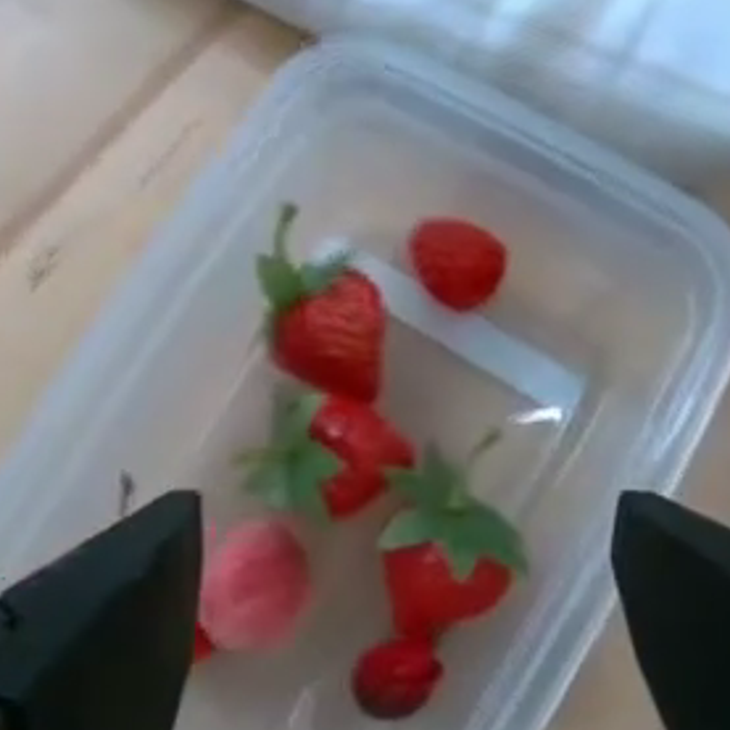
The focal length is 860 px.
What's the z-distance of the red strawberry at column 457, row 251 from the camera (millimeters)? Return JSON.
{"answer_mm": 225}
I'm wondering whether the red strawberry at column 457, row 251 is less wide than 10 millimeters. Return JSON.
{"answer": false}
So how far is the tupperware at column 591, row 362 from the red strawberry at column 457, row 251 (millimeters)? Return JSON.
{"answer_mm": 49}
